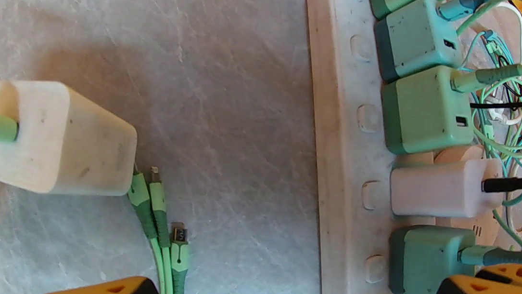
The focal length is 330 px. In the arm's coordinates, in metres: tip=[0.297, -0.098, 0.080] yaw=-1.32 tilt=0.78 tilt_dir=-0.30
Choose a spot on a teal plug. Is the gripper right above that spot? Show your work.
Teal plug: pixel (426, 261)
Spot straight below the gripper: (205, 245)
Gap right in the image ~ 0.095 m
Gap up in the image ~ -0.011 m
Image right, in the arm's axes = (cos(yaw), sin(yaw)) = (cos(-1.32), sin(-1.32)) = (0.248, -0.969)
Image up, in the arm's axes = (-sin(yaw), cos(yaw)) = (0.969, 0.248)
Move = gap right * image right + gap up * image up = 0.095 * (0.248, -0.969) + (-0.011) * (0.969, 0.248) = (0.013, -0.095) m
Target = tip + move = (0.297, -0.098) + (0.013, -0.095) = (0.310, -0.193) m
Distance to move = sqrt(0.013**2 + (-0.095)**2) = 0.096 m
Lined up (within 0.02 m)? 0.096 >= 0.02, so no
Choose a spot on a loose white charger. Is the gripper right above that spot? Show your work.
Loose white charger: pixel (56, 138)
Spot straight below the gripper: (205, 245)
Gap right in the image ~ -0.065 m
Gap up in the image ~ 0.040 m
Image right, in the arm's axes = (cos(yaw), sin(yaw)) = (cos(-1.32), sin(-1.32)) = (0.248, -0.969)
Image up, in the arm's axes = (-sin(yaw), cos(yaw)) = (0.969, 0.248)
Move = gap right * image right + gap up * image up = -0.065 * (0.248, -0.969) + 0.040 * (0.969, 0.248) = (0.023, 0.073) m
Target = tip + move = (0.297, -0.098) + (0.023, 0.073) = (0.320, -0.025) m
Distance to move = sqrt(0.023**2 + 0.073**2) = 0.077 m
Lined up (within 0.02 m)? 0.077 >= 0.02, so no
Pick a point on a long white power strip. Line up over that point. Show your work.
Long white power strip: pixel (332, 146)
Spot straight below the gripper: (205, 245)
Gap right in the image ~ 0.063 m
Gap up in the image ~ 0.053 m
Image right, in the arm's axes = (cos(yaw), sin(yaw)) = (cos(-1.32), sin(-1.32)) = (0.248, -0.969)
Image up, in the arm's axes = (-sin(yaw), cos(yaw)) = (0.969, 0.248)
Move = gap right * image right + gap up * image up = 0.063 * (0.248, -0.969) + 0.053 * (0.969, 0.248) = (0.067, -0.048) m
Target = tip + move = (0.297, -0.098) + (0.067, -0.048) = (0.364, -0.146) m
Distance to move = sqrt(0.067**2 + (-0.048)**2) = 0.082 m
Lined up to begin with (within 0.02 m)? 0.082 >= 0.02, so no
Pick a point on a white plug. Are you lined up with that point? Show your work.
White plug: pixel (441, 189)
Spot straight below the gripper: (205, 245)
Gap right in the image ~ 0.098 m
Gap up in the image ~ 0.027 m
Image right, in the arm's axes = (cos(yaw), sin(yaw)) = (cos(-1.32), sin(-1.32)) = (0.248, -0.969)
Image up, in the arm's axes = (-sin(yaw), cos(yaw)) = (0.969, 0.248)
Move = gap right * image right + gap up * image up = 0.098 * (0.248, -0.969) + 0.027 * (0.969, 0.248) = (0.050, -0.088) m
Target = tip + move = (0.297, -0.098) + (0.050, -0.088) = (0.347, -0.186) m
Distance to move = sqrt(0.050**2 + (-0.088)**2) = 0.101 m
Lined up (within 0.02 m)? 0.101 >= 0.02, so no
